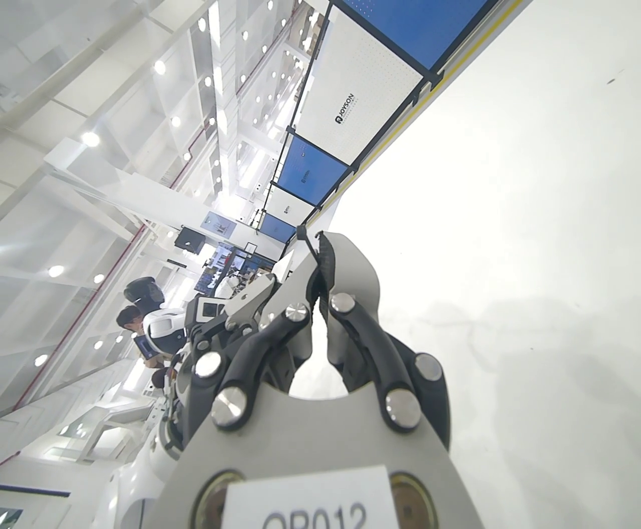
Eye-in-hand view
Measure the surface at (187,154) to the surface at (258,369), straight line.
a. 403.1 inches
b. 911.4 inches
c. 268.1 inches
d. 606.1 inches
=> c
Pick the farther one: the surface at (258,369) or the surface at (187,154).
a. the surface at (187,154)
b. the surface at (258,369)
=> a
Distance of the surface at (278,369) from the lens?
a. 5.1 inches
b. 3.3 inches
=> b
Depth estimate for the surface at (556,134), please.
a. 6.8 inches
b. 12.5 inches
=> a
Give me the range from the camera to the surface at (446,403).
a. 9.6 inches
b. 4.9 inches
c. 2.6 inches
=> c
